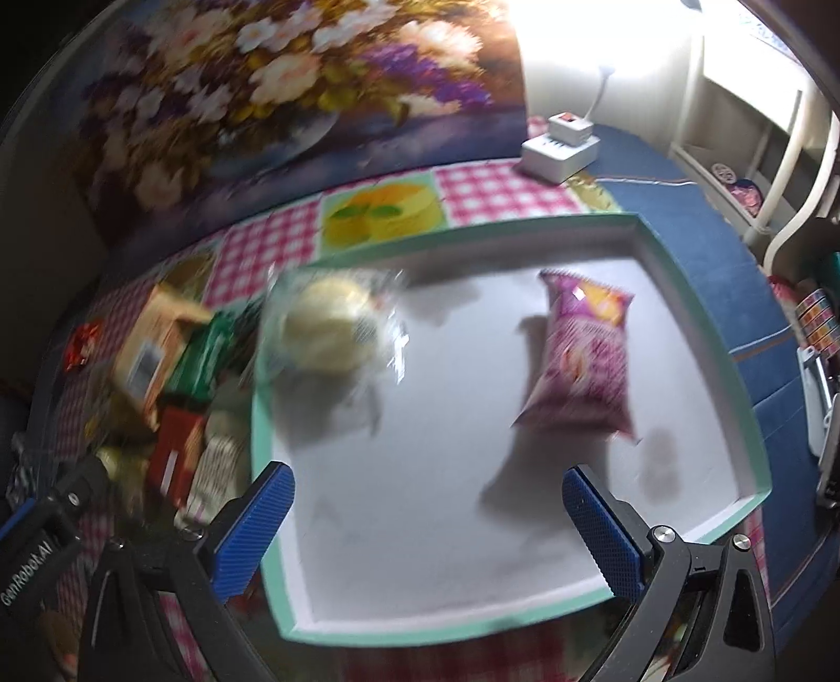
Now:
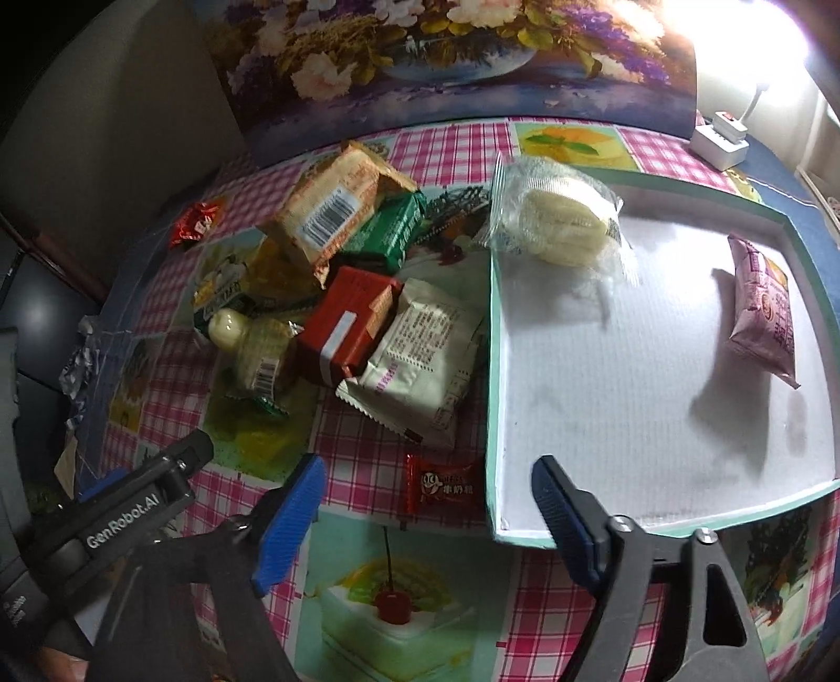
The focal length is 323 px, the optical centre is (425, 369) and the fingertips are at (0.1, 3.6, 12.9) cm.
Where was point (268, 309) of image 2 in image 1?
[133, 442]
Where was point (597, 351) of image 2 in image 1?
[368, 458]
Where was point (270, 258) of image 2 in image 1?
[121, 402]
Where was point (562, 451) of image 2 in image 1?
[343, 558]
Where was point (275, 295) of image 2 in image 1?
[134, 432]
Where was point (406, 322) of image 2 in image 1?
[207, 459]
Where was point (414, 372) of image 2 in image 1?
[217, 502]
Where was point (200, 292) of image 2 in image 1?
[88, 426]
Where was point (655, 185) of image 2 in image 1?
[449, 240]
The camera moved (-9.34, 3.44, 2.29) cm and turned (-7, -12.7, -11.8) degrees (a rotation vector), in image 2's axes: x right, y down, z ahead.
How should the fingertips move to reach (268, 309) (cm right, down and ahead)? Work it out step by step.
Same point in image 1: (133, 442)
Lens distortion: too large to triangulate
Depth by eye: about 22.3 cm
Right of the camera: about -12.0 cm
Down from the camera: about -4.6 cm
Offset = (right, down, depth) - fingertips = (-12.0, -4.6, 22.3) - (0.1, 3.6, 12.9) = (-12.1, -8.2, 9.4) cm
Would closing now pinch that exact spot? no
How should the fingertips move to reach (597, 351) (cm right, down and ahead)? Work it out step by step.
Same point in image 1: (368, 458)
Lens distortion: too large to triangulate
Depth by eye: about 15.8 cm
Right of the camera: about 9.4 cm
Down from the camera: about -1.0 cm
Offset = (right, down, depth) - fingertips = (9.4, -1.0, 15.8) - (0.1, 3.6, 12.9) = (9.3, -4.6, 2.9) cm
Would closing now pinch that exact spot? no
